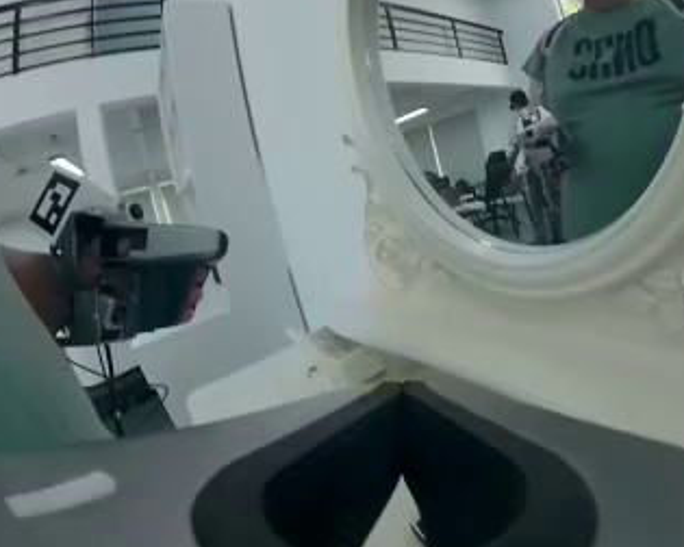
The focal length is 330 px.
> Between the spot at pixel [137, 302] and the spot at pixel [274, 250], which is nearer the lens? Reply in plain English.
Should be the spot at pixel [137, 302].
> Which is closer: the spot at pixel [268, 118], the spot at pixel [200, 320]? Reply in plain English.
Closer: the spot at pixel [268, 118]
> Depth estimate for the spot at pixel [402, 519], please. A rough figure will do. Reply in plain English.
29 centimetres, roughly.
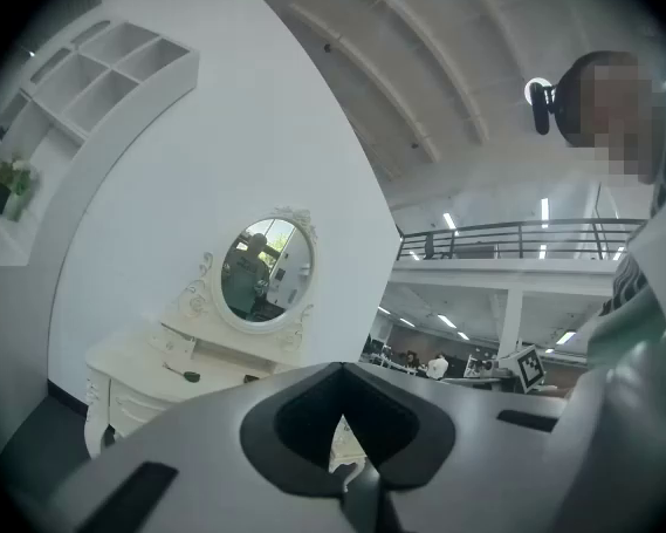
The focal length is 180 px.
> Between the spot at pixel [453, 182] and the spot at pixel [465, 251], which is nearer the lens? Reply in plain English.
Should be the spot at pixel [465, 251].
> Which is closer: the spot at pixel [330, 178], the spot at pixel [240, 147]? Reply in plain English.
Closer: the spot at pixel [240, 147]
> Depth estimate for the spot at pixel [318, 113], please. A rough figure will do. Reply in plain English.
107 centimetres, roughly.
